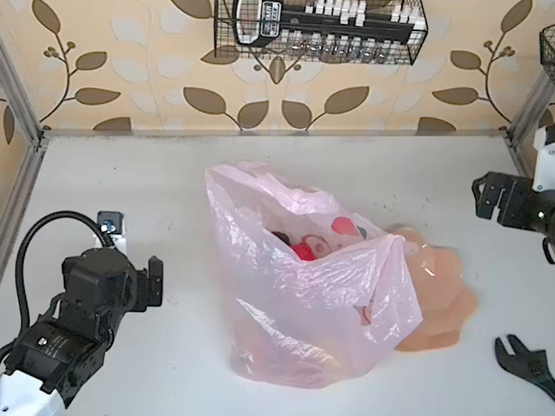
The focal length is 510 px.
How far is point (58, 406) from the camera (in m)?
0.514
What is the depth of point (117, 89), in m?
1.162
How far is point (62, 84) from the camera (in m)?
1.163
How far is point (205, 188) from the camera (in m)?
0.747
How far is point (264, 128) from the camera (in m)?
1.256
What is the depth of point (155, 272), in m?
0.726
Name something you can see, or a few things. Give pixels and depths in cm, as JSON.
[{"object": "black adjustable wrench", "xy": [519, 362], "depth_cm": 87.2}]
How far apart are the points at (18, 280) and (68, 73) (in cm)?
62.9
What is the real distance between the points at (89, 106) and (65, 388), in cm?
81.0
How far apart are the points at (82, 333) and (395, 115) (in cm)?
91.1
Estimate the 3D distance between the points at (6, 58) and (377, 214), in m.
0.865
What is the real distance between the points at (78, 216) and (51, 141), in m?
0.641
